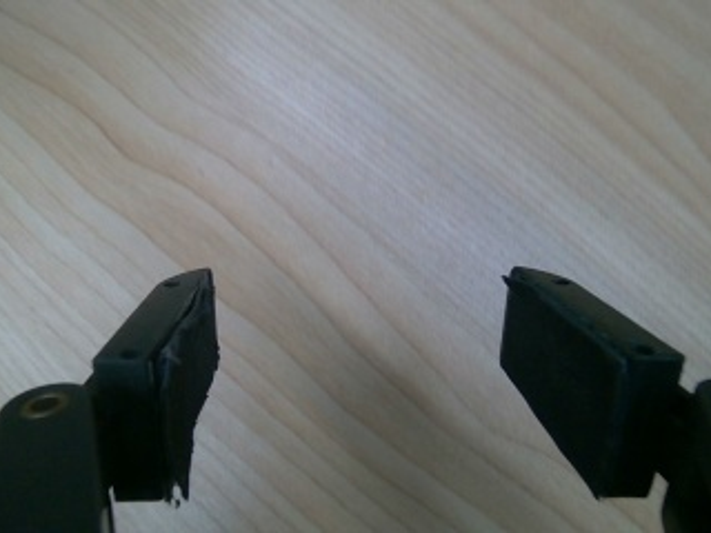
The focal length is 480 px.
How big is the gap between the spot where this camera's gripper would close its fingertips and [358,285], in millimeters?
25

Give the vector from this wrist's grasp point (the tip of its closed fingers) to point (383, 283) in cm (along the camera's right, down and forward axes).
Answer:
(0.7, -0.2, 2.6)

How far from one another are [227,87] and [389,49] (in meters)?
0.053

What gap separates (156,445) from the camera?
64 millimetres

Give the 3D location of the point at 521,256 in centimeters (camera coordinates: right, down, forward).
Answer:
(4.7, -0.3, 14.3)

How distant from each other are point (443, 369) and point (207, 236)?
0.077m

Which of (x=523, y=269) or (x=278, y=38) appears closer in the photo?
(x=523, y=269)

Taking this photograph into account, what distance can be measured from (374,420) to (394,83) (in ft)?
0.334

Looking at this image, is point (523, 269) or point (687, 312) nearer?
point (523, 269)

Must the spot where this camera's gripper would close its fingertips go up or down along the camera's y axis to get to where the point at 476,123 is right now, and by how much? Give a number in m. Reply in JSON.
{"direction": "up", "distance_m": 0.051}

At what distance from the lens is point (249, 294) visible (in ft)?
0.444

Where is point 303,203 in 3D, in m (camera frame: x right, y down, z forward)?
(-0.016, -0.019, 0.142)

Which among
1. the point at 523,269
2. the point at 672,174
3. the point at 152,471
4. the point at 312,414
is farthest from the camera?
the point at 672,174

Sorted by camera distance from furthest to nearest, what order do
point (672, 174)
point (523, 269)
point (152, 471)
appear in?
1. point (672, 174)
2. point (523, 269)
3. point (152, 471)

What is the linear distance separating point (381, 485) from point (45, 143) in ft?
0.462

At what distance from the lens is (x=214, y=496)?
123 mm

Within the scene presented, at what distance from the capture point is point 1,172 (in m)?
0.139

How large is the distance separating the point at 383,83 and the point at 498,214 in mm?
54

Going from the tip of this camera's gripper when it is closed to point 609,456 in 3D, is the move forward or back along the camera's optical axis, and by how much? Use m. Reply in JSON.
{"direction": "back", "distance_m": 0.044}

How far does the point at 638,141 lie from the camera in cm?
15.3

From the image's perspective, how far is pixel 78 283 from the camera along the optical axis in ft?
0.436

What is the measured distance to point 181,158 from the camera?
0.143 meters

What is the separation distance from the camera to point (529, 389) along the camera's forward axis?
8.9 cm

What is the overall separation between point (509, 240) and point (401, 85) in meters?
0.059

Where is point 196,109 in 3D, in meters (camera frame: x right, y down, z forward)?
(-0.050, -0.049, 0.147)

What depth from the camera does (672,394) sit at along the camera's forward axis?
0.067m

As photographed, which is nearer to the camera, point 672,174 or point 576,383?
point 576,383
